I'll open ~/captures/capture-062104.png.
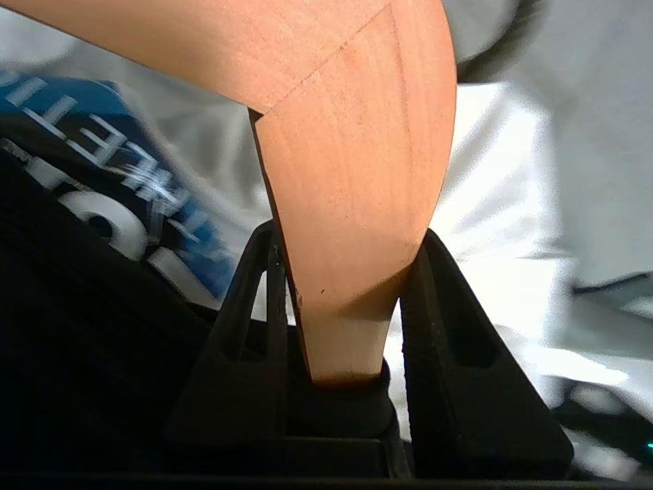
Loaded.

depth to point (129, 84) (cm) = 19.2
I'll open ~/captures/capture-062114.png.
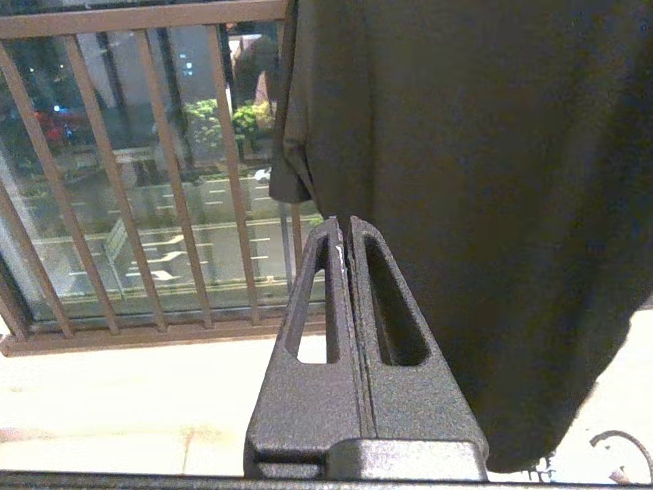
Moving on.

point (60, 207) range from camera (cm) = 94.4
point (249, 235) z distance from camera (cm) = 106.3
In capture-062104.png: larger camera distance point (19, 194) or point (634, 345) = point (634, 345)
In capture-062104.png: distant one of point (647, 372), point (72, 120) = point (647, 372)
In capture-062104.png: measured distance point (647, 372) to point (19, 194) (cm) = 60.5
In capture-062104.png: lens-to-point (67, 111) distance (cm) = 18.0
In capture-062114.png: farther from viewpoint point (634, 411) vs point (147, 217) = point (634, 411)
